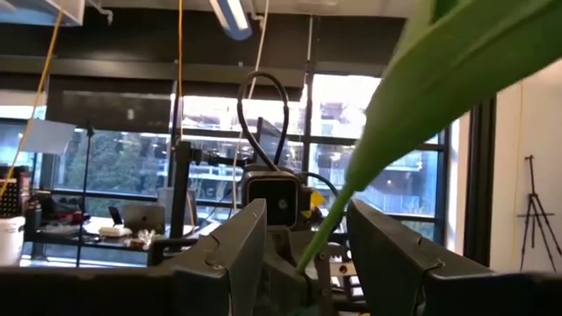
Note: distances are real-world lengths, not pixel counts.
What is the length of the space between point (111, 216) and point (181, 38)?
2.20m

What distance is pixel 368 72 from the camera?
3365 mm

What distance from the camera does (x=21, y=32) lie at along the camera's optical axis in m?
3.31

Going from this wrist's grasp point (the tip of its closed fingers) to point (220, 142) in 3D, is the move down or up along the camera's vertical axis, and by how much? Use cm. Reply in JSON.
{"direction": "up", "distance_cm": 23.8}

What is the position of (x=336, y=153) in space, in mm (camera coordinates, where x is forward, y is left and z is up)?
(3444, -641, 92)

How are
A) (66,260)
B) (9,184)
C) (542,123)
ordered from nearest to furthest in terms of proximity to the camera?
(9,184) < (542,123) < (66,260)

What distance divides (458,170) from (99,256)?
4.14 meters

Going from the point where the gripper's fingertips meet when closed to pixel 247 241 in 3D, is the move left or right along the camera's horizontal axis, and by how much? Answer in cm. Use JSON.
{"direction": "left", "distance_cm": 1.9}

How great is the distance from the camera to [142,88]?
11.202 ft

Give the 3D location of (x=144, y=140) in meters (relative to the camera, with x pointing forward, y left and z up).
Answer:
(3.429, 1.686, 0.241)

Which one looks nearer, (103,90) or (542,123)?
(542,123)

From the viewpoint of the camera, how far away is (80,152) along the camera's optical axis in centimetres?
340.4

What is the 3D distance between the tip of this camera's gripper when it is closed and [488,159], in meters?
0.56

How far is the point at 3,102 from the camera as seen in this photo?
3291 mm

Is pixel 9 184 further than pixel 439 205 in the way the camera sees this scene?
No

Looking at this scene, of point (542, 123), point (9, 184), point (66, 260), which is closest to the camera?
point (9, 184)

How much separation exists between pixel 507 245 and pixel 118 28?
16.183 feet

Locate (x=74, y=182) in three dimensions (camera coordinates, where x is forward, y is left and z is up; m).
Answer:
(3.381, 2.516, -0.257)

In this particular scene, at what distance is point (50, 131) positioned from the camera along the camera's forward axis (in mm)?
2980

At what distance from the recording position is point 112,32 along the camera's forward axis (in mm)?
3367

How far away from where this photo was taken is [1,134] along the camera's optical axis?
3.23m

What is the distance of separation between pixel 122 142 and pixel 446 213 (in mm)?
3879

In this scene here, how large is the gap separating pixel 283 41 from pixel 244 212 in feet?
11.87

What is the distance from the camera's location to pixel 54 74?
341.6 cm

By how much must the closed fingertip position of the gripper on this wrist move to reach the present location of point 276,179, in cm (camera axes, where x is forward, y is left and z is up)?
(11.2, 1.6, 0.4)

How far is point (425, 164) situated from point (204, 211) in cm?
266.8
